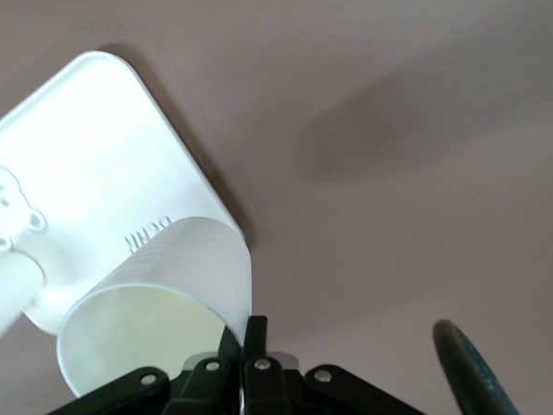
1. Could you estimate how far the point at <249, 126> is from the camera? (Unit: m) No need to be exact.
0.29 meters
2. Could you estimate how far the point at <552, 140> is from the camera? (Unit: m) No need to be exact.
0.26 meters
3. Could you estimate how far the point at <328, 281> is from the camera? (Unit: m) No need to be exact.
0.35 meters
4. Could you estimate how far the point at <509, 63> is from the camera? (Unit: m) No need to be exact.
0.24 meters
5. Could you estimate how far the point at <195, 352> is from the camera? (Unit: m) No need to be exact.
0.19 meters
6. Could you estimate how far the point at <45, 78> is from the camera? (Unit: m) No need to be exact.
0.30 meters
